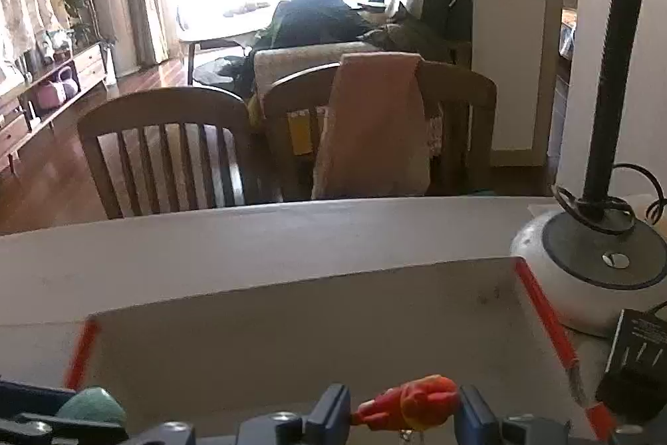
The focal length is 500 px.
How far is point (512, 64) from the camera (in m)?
1.860
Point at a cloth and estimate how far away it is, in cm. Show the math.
Position in the image: (375, 137)
Edges: (324, 126), (426, 123)
Size in the image = √((426 − 324)² + (126 − 123)²) = 102 px
Actual size ≈ 19.9 cm
Depth = focal length × actual size ÷ size in the image = 500 × 19.9 ÷ 102 = 97.5 cm
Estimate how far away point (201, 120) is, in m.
0.879
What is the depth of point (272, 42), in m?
1.846
